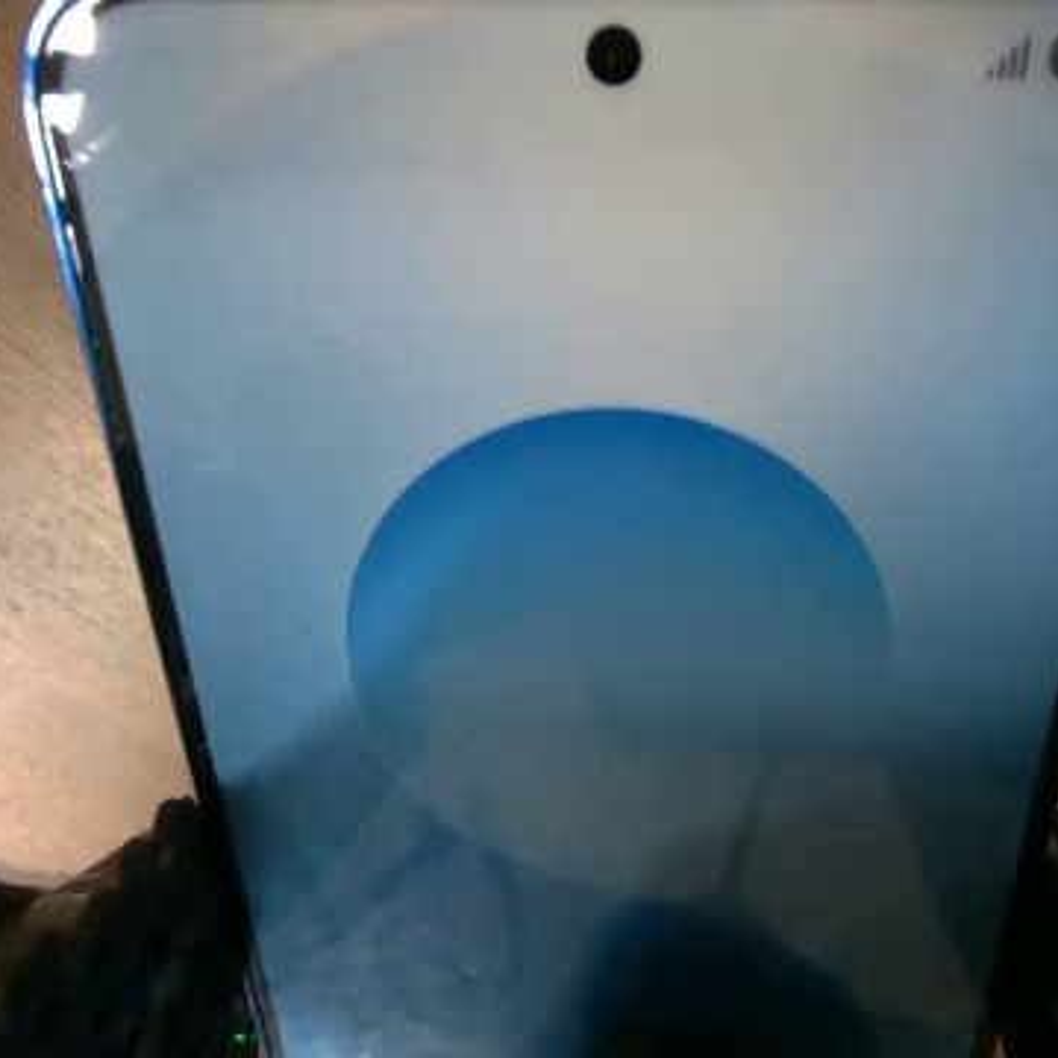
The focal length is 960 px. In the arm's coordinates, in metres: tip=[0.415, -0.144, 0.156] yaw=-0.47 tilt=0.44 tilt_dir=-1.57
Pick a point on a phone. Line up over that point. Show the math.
Phone: at (630, 310)
Going straight down, the gripper lands at: (632, 868)
Gap right in the image ≈ 0.003 m
Gap up in the image ≈ 0.053 m
Image right, in the arm's axes = (cos(yaw), sin(yaw)) = (cos(-0.47), sin(-0.47)) = (0.892, -0.453)
Image up, in the arm's axes = (-sin(yaw), cos(yaw)) = (0.453, 0.892)
Move = gap right × image right + gap up × image up = 0.003 × (0.892, -0.453) + 0.053 × (0.453, 0.892) = (0.027, 0.046) m
Goal = tip + move = (0.415, -0.144) + (0.027, 0.046) = (0.442, -0.098) m
Length of the move = √(0.027² + 0.046²) = 0.053 m
Already lined up (within 0.02 m)? 0.053 ≥ 0.02, so no
